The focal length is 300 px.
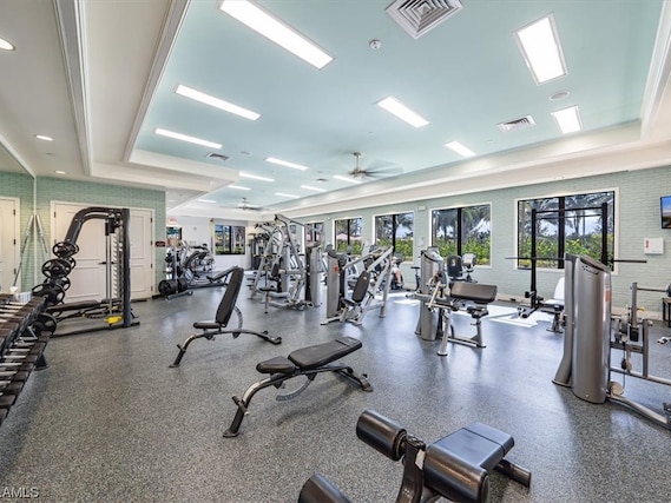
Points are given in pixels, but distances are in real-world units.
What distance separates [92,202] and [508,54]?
804cm

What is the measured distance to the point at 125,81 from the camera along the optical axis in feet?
10.4

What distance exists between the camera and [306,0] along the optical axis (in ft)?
7.73

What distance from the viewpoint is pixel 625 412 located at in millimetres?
2263

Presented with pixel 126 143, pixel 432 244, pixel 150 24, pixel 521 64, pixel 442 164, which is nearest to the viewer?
pixel 150 24

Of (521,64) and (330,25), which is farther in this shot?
(521,64)

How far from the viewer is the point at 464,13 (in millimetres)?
2471

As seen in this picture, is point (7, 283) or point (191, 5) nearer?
point (191, 5)

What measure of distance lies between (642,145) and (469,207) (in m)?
3.43

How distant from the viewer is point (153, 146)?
5.73 meters

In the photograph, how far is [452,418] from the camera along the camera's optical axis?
2197 millimetres

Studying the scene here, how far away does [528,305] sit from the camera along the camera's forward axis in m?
6.36

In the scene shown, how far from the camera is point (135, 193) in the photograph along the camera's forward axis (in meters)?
7.19

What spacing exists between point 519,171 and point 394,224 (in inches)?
161

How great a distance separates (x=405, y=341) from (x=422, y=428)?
1.99m

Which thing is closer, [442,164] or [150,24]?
[150,24]

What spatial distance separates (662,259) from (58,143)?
31.7ft

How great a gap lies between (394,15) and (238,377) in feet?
11.6

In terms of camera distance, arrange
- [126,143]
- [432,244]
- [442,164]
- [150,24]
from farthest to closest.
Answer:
[432,244] > [442,164] > [126,143] > [150,24]

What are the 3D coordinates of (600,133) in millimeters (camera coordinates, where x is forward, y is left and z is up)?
(4952, -4465, 1981)

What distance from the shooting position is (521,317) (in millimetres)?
5070

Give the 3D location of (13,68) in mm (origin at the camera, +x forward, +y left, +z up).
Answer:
(2568, 2743, 1559)

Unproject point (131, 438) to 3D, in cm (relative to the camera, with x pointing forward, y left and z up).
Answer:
(199, 135, -125)
